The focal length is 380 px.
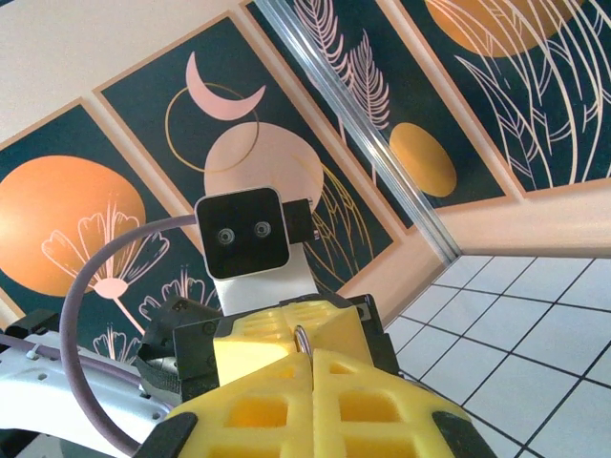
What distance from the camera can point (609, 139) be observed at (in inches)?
17.82

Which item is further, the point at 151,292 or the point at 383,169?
the point at 383,169

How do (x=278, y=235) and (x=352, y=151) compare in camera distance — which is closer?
(x=278, y=235)

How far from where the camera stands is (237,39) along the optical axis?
2.609 ft

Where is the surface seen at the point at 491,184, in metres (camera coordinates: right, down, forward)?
(0.327, -0.085, 0.660)

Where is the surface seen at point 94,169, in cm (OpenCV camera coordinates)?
(-40.2, -12.1, 71.3)

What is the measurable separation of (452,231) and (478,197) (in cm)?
15.4

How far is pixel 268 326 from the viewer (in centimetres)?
12.7

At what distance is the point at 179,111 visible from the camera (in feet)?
2.495

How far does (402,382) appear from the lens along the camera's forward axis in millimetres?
73

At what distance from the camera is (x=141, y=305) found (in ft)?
2.383

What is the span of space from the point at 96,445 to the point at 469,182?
2.221 ft

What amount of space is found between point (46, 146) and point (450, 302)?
31.72 inches

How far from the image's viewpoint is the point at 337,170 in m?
0.842

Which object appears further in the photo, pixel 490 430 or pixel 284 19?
pixel 284 19

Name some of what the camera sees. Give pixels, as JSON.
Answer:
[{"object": "keyring", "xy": [302, 340]}]

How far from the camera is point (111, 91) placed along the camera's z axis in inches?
28.60

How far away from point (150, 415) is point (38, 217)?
587 mm
